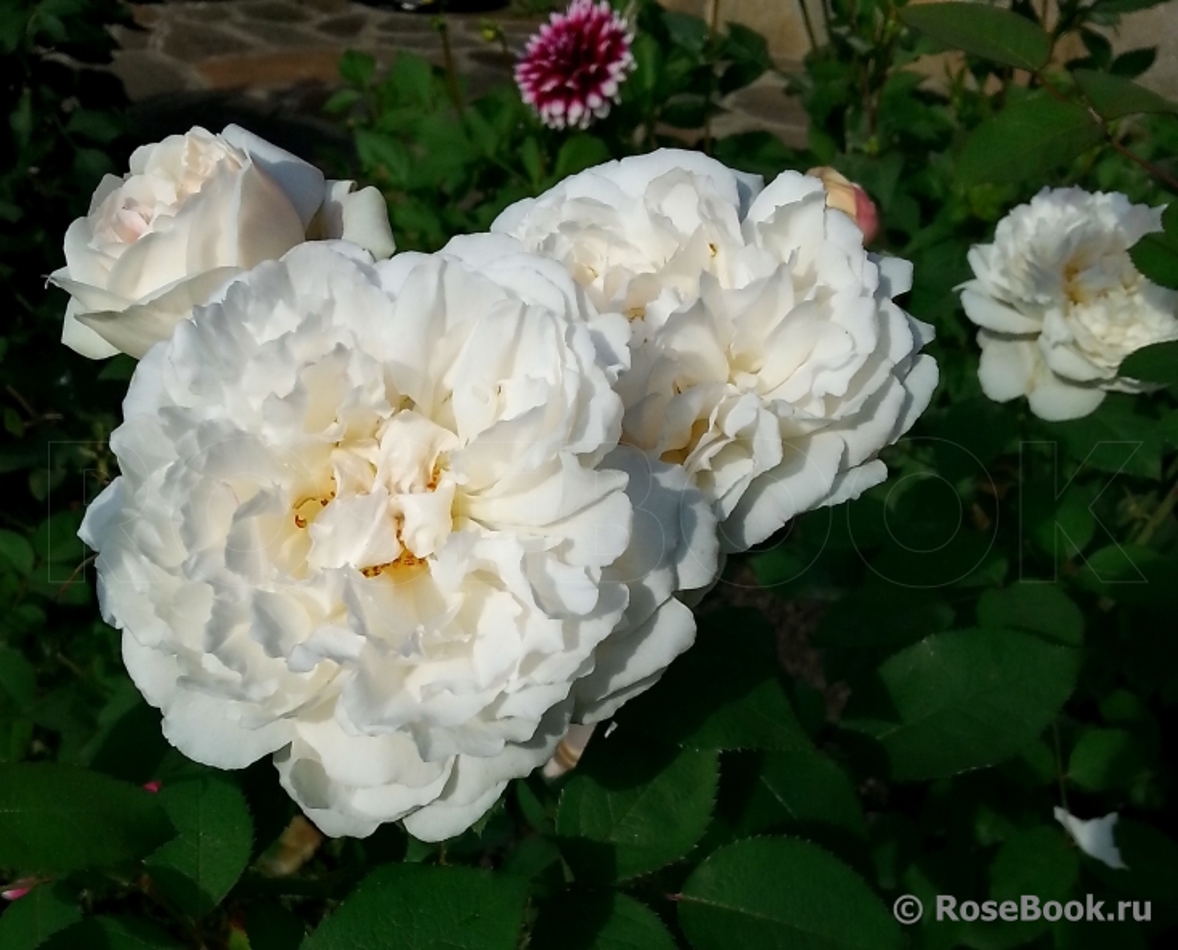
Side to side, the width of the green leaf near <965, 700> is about 0.03 m.
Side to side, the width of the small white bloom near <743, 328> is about 0.08 m.
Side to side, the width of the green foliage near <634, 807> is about 0.03 m.
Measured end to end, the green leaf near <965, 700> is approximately 0.06 m.
